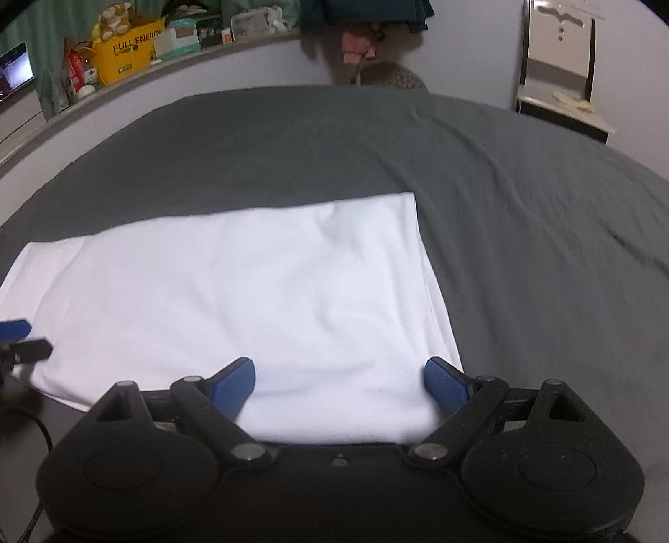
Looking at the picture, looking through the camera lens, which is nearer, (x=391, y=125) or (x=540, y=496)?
(x=540, y=496)

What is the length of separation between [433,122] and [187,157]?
34.7 cm

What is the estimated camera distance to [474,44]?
1.089m

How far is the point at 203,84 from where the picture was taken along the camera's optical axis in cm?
77.6

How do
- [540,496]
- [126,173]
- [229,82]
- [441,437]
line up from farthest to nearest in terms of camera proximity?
1. [229,82]
2. [126,173]
3. [441,437]
4. [540,496]

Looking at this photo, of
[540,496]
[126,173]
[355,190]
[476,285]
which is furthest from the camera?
[126,173]

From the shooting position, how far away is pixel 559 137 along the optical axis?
378 mm

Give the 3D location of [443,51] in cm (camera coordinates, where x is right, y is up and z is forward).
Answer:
(53.2, 122.2, 118.4)

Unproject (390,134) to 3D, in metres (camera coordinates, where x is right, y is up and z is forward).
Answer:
(0.064, 0.196, 0.355)

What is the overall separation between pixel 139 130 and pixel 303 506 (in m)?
0.777

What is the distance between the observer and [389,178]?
0.917ft

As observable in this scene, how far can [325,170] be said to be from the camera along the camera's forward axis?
297 mm

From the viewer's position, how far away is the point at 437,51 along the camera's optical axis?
1.194 m

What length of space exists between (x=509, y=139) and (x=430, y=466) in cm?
44.9

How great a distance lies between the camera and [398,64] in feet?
4.287

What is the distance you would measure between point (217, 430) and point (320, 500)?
0.031 meters

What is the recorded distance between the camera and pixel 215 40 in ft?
3.023

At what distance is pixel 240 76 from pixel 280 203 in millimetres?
991

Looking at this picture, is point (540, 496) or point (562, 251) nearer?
point (540, 496)

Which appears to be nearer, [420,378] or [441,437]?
[441,437]

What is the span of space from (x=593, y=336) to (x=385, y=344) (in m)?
0.147

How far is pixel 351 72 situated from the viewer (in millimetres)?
1334

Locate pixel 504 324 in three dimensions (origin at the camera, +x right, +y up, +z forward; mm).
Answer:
(99, -21, 168)
